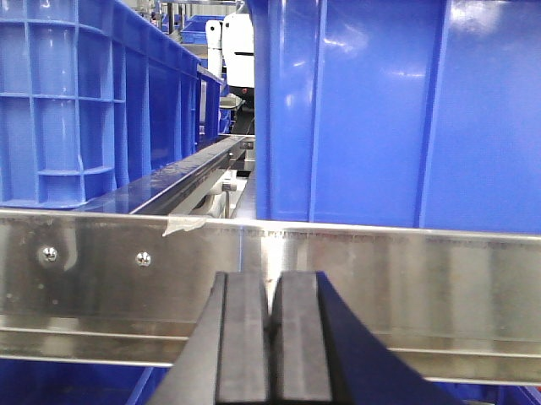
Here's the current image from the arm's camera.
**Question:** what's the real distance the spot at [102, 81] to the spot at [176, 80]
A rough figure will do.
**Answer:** roughly 9 inches

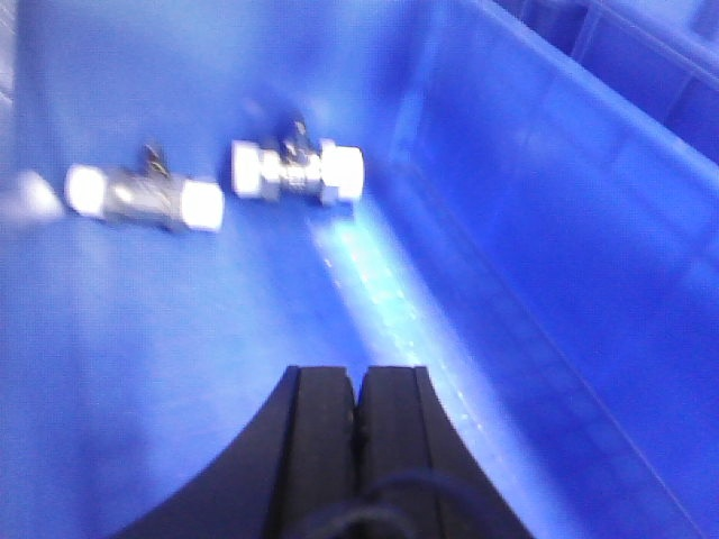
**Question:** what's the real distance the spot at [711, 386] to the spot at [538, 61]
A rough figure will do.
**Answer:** roughly 8 inches

